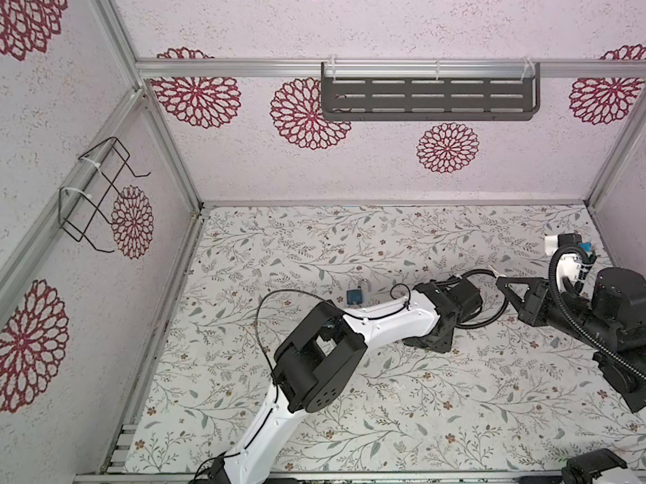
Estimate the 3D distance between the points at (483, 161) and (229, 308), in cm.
78.3
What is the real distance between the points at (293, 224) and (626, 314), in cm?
87.5
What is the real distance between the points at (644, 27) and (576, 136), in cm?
28.2
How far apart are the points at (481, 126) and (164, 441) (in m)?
1.014
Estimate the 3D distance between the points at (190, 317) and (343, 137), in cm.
59.1
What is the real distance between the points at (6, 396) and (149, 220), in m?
0.496
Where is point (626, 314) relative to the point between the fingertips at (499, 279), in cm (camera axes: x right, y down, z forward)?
9.9, 2.5, -19.4
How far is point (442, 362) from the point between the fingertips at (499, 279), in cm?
30.5
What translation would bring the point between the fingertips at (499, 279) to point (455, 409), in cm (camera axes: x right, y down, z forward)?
-4.6, 27.9, 15.2
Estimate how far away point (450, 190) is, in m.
1.264
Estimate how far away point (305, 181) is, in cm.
121.9
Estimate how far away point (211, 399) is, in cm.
87.4
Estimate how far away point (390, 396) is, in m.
0.876
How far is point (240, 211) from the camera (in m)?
1.213
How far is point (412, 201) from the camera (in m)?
1.270
